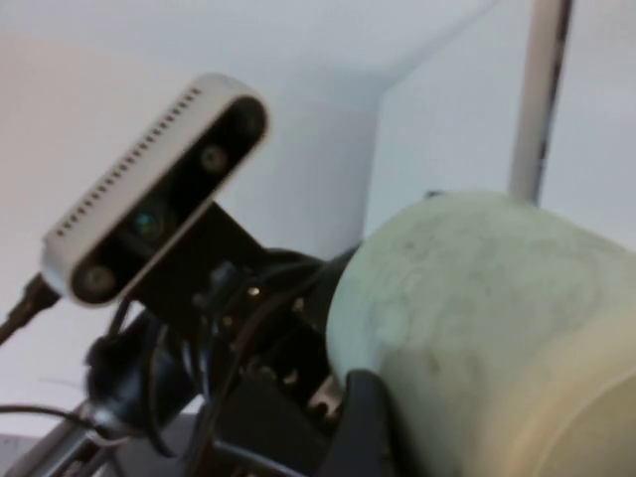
[request] Which is closer to the camera if you compare the spot at pixel (214, 142) and the spot at pixel (125, 29)?
[reply] The spot at pixel (214, 142)
[request] I need to know which is nearer the camera, the spot at pixel (475, 135) or the spot at pixel (110, 92).
[reply] The spot at pixel (475, 135)
[request] Guess how far the spot at pixel (556, 160) is from the lens. Roughly is fine.
[reply] 24 inches
[request] Distance of the spot at pixel (123, 341) from the lens? Roughly is fine.
[reply] 12 inches
